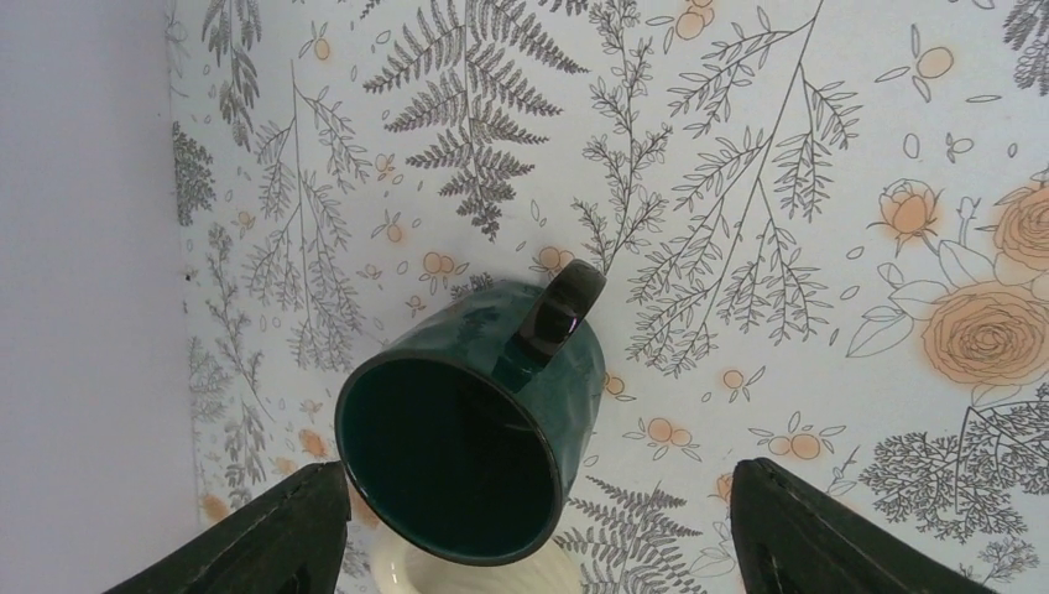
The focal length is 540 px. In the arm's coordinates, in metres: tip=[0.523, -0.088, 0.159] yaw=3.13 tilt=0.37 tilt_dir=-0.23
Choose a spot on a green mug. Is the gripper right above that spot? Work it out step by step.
Green mug: pixel (468, 407)
Spot straight below the gripper: (661, 262)
Offset right in the image: about -0.087 m
Offset up in the image: about -0.079 m
Image right, in the arm's axes = (cos(yaw), sin(yaw)) = (cos(3.13), sin(3.13)) = (-1.000, 0.012)
Image up, in the arm's axes = (-sin(yaw), cos(yaw)) = (-0.012, -1.000)
Move = offset right * image right + offset up * image up = -0.087 * (-1.000, 0.012) + (-0.079) * (-0.012, -1.000) = (0.088, 0.078) m
Goal = tip + move = (0.523, -0.088) + (0.088, 0.078) = (0.611, -0.010) m
Length of the move = sqrt(0.088^2 + 0.078^2) = 0.118 m
Lined up (within 0.02 m)? 0.118 >= 0.02, so no
